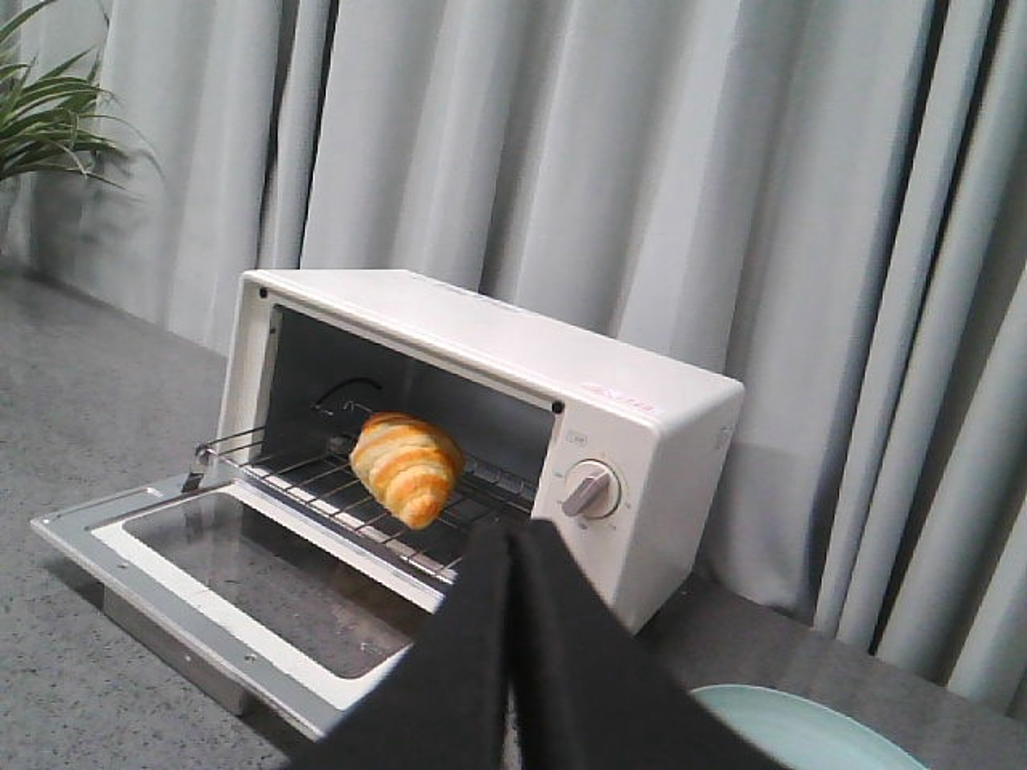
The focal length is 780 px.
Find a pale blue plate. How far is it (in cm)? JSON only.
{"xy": [807, 737], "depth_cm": 53.4}
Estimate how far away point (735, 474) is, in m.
0.76
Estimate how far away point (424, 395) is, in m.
0.80
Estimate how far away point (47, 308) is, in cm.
108.5
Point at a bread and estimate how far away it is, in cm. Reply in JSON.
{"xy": [408, 464], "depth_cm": 57.4}
